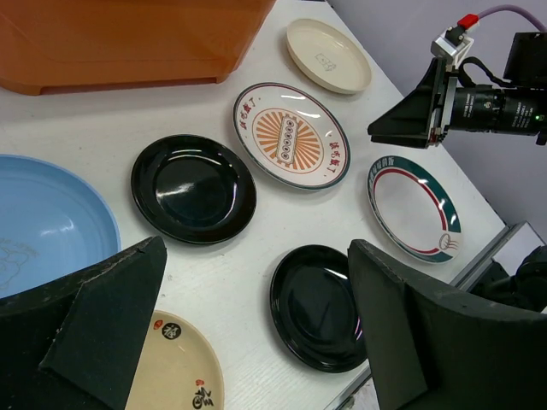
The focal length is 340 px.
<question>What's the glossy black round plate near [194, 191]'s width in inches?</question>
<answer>5.8</answer>
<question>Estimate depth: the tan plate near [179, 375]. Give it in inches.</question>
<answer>12.2</answer>
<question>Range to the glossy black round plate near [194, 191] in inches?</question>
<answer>16.0</answer>
